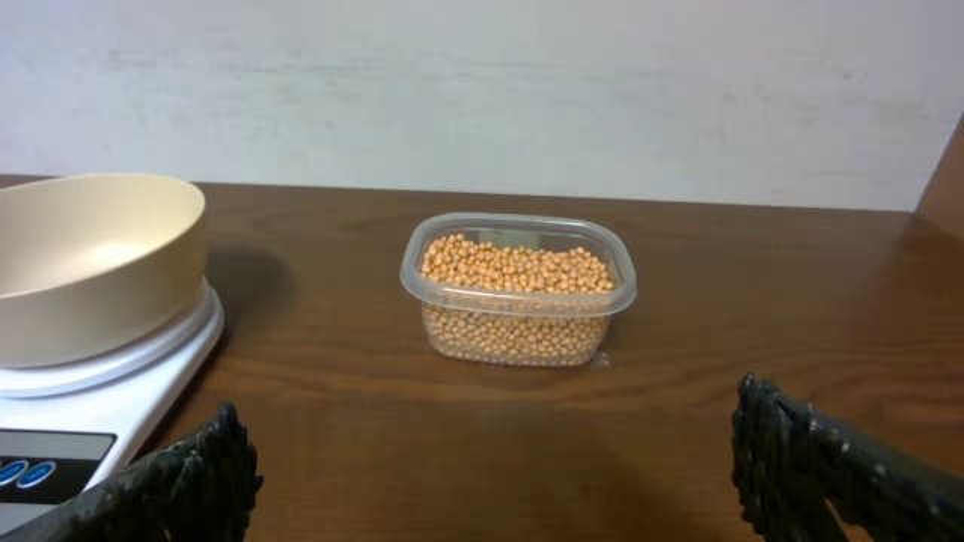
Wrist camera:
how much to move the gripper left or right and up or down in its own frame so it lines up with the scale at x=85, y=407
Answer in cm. Left: 23 cm and down: 12 cm
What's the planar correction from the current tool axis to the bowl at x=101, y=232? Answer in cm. Left: 29 cm and down: 6 cm
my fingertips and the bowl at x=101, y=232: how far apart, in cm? 40 cm
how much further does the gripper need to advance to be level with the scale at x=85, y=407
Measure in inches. 6 in
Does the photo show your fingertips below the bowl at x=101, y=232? Yes
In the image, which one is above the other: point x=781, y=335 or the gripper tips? Point x=781, y=335
